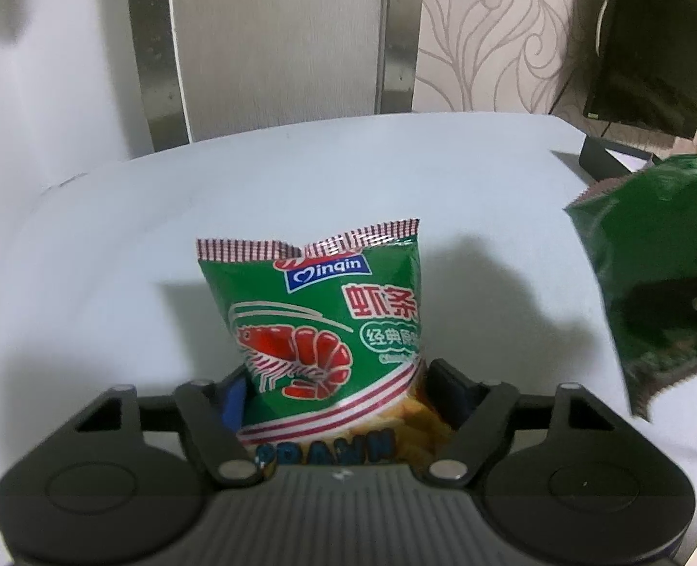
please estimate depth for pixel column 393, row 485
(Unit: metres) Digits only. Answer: 0.058
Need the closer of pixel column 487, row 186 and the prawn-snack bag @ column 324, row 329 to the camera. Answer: prawn-snack bag @ column 324, row 329
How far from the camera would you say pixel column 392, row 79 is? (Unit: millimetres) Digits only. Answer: 449
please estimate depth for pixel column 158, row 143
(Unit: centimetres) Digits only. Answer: 39.7
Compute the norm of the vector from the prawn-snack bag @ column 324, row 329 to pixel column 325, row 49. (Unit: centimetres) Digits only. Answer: 42.8
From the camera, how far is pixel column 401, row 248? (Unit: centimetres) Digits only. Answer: 14.1
